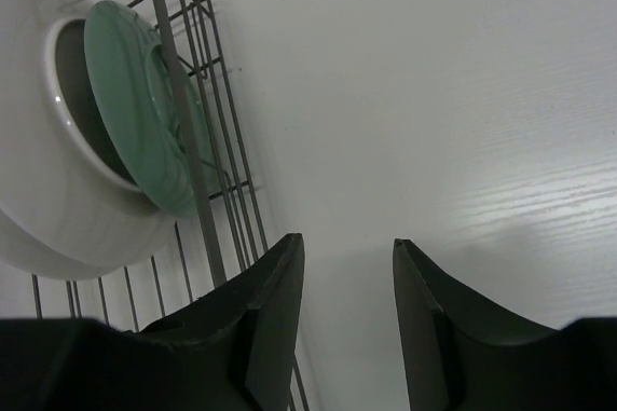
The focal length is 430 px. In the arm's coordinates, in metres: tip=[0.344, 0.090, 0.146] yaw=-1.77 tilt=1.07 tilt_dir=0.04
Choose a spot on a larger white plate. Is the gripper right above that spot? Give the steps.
Larger white plate: pixel (43, 194)
Where the gripper would land: (436, 253)
Offset right in the image ≈ -0.165 m
Offset up in the image ≈ 0.029 m
Image right, in the arm's axes = (cos(yaw), sin(yaw)) = (cos(-1.77), sin(-1.77)) = (-0.198, -0.980)
Image up, in the arm's axes = (-sin(yaw), cos(yaw)) = (0.980, -0.198)
Move = offset right × image right + offset up × image up = -0.165 × (-0.198, -0.980) + 0.029 × (0.980, -0.198) = (0.061, 0.156) m
Target = tip + move = (0.344, 0.090) + (0.061, 0.156) = (0.405, 0.246) m
Distance to move = √(0.061² + 0.156²) = 0.168 m
Lined up (within 0.02 m)? 0.168 ≥ 0.02, so no
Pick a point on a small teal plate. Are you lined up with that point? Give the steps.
Small teal plate: pixel (136, 129)
Where the gripper would land: (436, 253)
Offset right in the image ≈ -0.143 m
Offset up in the image ≈ 0.069 m
Image right, in the arm's axes = (cos(yaw), sin(yaw)) = (cos(-1.77), sin(-1.77)) = (-0.198, -0.980)
Image up, in the arm's axes = (-sin(yaw), cos(yaw)) = (0.980, -0.198)
Move = offset right × image right + offset up × image up = -0.143 × (-0.198, -0.980) + 0.069 × (0.980, -0.198) = (0.096, 0.126) m
Target = tip + move = (0.344, 0.090) + (0.096, 0.126) = (0.440, 0.216) m
Distance to move = √(0.096² + 0.126²) = 0.158 m
Lined up (within 0.02 m)? 0.158 ≥ 0.02, so no
